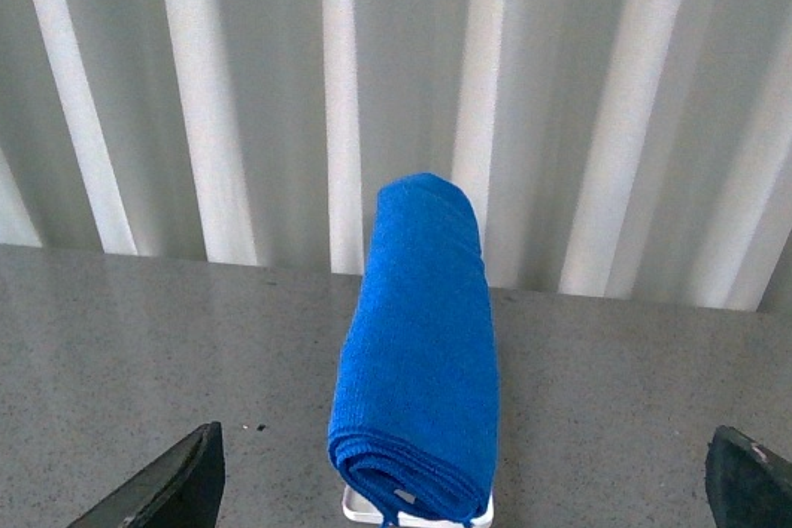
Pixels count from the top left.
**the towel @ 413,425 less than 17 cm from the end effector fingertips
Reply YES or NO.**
NO

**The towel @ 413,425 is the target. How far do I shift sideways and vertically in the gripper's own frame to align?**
left 0.4 cm, down 14.0 cm

